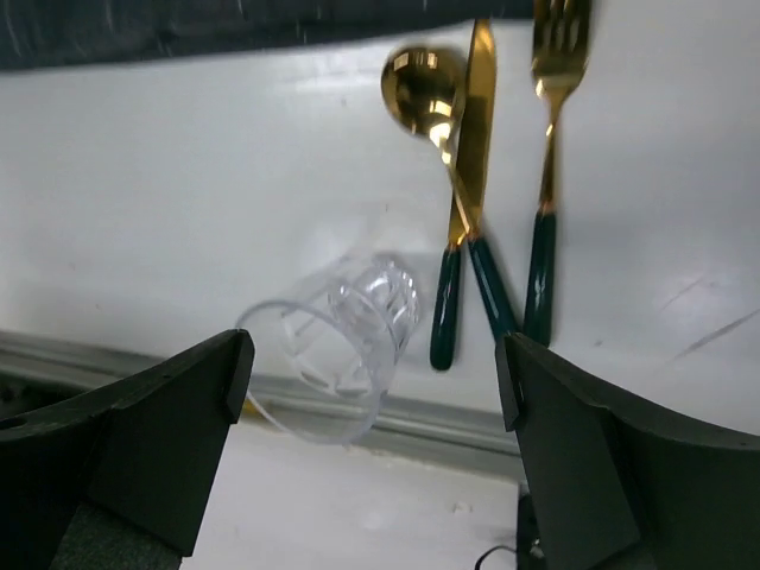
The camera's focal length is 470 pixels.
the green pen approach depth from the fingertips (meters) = not in this picture
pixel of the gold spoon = (422, 90)
